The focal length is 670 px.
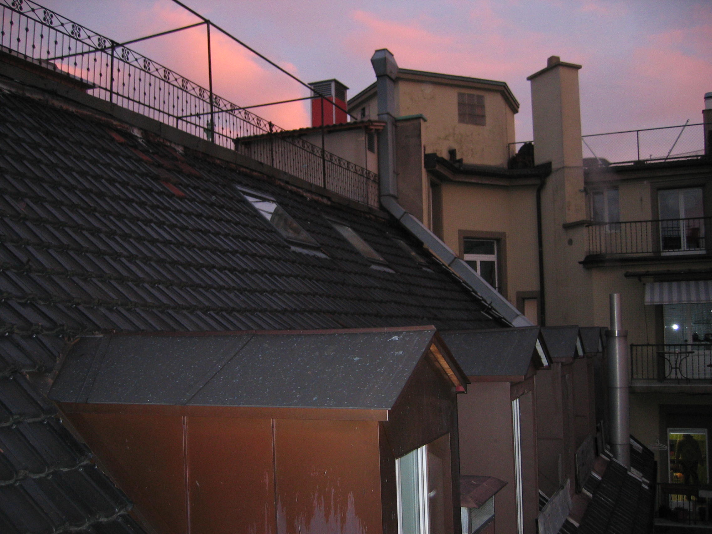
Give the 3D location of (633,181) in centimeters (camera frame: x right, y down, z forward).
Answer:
(869, -268, 2100)

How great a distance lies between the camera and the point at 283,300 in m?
6.75

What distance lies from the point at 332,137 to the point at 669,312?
1220 cm

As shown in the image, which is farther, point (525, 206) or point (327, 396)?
point (525, 206)

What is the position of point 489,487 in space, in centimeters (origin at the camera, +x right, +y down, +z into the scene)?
(92, 153, 463)

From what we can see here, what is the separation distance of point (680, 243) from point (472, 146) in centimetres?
713

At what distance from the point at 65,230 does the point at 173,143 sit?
4036mm

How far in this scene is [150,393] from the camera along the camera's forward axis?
2.99 metres

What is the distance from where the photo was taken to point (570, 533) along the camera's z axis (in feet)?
25.6

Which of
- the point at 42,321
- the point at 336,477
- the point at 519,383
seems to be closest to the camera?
the point at 336,477

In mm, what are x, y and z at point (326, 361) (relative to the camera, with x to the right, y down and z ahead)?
(-125, 405, 2865)

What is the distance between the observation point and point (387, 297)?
948 centimetres

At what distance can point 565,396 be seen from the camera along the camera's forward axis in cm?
916

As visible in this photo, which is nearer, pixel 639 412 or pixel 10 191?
pixel 10 191

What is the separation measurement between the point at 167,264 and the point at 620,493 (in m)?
9.28

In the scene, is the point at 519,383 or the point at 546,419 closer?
the point at 519,383

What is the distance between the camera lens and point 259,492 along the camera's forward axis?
2.70 meters

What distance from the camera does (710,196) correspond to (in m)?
20.5

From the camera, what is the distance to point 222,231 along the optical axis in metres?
7.27

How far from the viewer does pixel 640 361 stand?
66.7 ft

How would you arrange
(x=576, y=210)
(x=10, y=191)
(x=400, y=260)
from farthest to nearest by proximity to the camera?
1. (x=576, y=210)
2. (x=400, y=260)
3. (x=10, y=191)

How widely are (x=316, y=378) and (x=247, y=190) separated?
688 centimetres

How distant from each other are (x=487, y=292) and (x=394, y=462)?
36.4 feet
